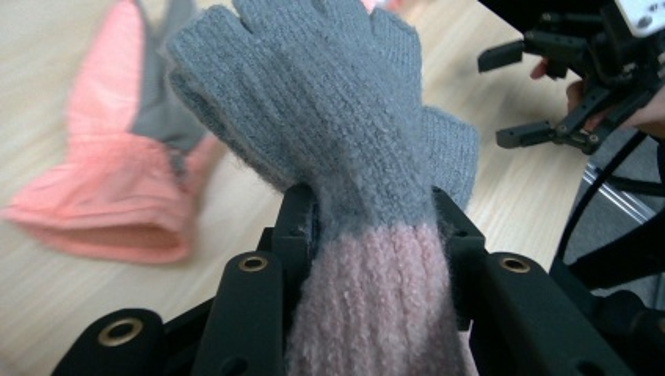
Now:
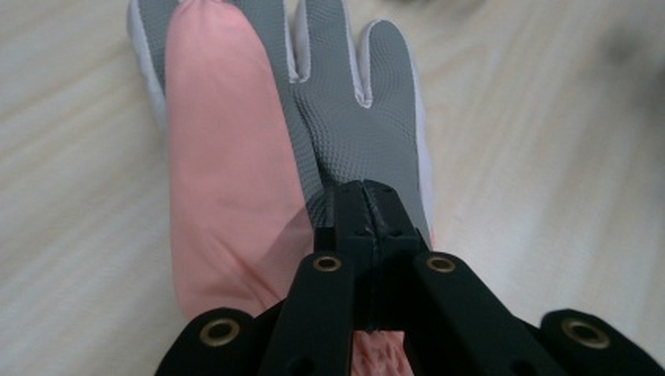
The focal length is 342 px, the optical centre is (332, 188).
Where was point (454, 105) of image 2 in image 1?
hidden
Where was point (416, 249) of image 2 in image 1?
on the gripper
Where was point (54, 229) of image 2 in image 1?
hidden
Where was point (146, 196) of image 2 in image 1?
hidden
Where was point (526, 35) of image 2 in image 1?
hidden
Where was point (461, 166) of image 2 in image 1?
hidden
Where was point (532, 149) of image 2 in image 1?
hidden
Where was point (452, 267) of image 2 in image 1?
on the gripper
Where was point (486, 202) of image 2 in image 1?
hidden
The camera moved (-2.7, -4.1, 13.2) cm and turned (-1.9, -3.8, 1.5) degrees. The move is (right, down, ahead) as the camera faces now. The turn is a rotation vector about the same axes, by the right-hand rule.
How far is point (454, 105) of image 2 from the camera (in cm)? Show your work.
Match in image 1: hidden, so can't triangulate
Depth ≈ 18.1 cm
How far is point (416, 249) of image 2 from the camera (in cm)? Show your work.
Match in image 1: it moves with the camera, so can't triangulate
Depth ≈ 7.9 cm
